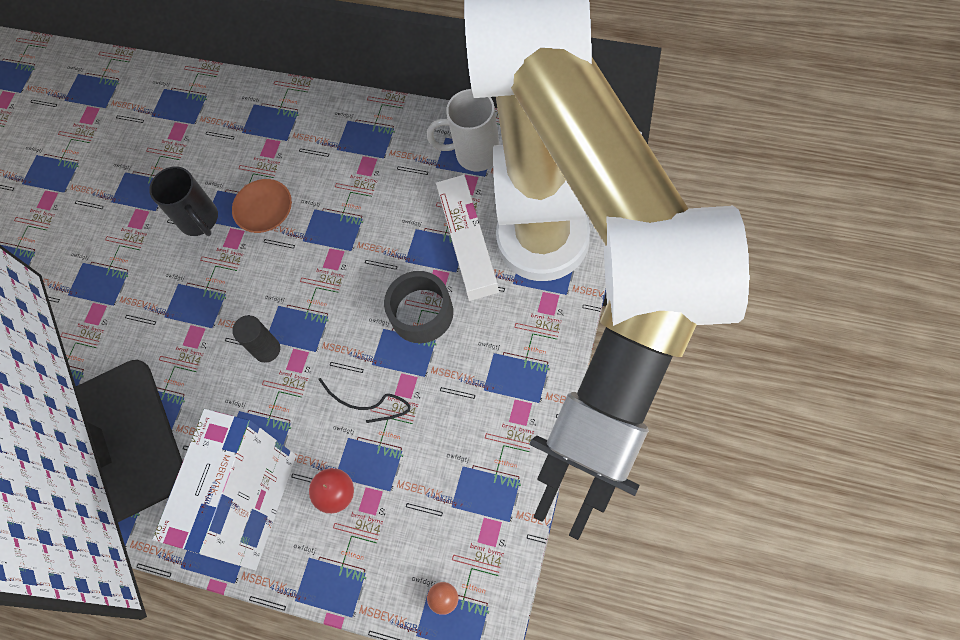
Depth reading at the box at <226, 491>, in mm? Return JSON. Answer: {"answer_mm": 1011}
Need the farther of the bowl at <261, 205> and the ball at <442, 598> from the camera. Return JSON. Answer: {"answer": "bowl"}
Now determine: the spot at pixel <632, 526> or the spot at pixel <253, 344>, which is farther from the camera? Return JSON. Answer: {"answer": "spot at pixel <632, 526>"}
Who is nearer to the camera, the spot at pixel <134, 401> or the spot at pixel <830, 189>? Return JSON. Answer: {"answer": "spot at pixel <134, 401>"}
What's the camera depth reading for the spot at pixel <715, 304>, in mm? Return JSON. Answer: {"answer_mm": 736}
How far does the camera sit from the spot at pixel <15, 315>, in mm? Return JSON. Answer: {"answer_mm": 1118}
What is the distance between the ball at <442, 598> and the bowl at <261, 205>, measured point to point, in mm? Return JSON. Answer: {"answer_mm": 671}
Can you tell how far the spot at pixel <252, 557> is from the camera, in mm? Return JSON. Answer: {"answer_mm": 1129}
